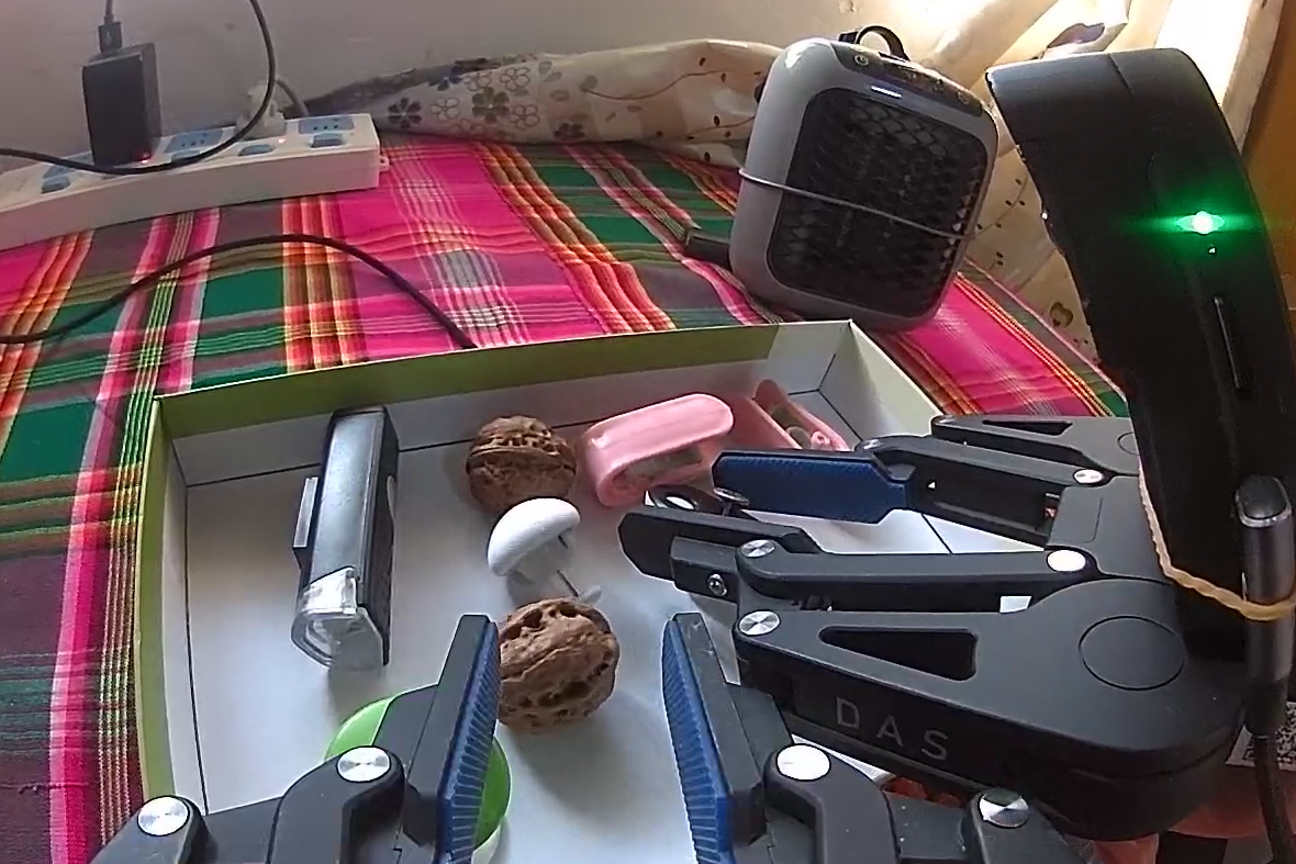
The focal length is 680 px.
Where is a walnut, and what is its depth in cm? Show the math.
Pixel: (556, 647)
Edges: (557, 725), (560, 597)
Size in pixels = √((560 - 557)² + (725 - 597)²) = 128 px
True size ≈ 2.8 cm
Distance = focal length · true size / size in pixels = 680 · 2.8 / 128 = 14.9 cm
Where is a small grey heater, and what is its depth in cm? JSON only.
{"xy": [867, 166], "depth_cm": 25.8}
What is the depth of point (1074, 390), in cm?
33.2
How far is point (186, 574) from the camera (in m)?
0.158
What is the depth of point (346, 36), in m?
0.382
